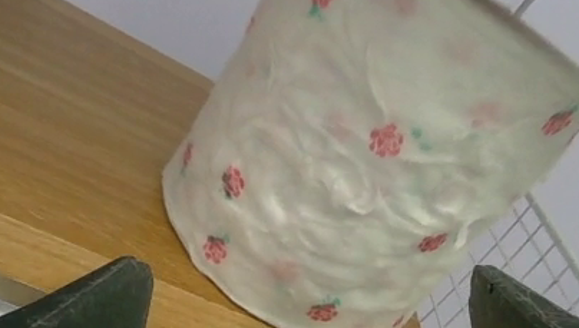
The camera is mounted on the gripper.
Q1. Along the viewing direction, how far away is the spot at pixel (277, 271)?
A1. 187 millimeters

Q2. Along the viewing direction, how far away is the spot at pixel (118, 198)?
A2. 209 millimeters

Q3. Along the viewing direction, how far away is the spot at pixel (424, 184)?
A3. 168 millimeters

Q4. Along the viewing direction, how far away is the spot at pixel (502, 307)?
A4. 117 millimeters

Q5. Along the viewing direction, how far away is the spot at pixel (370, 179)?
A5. 170 millimeters

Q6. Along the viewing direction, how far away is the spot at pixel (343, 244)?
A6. 180 millimeters

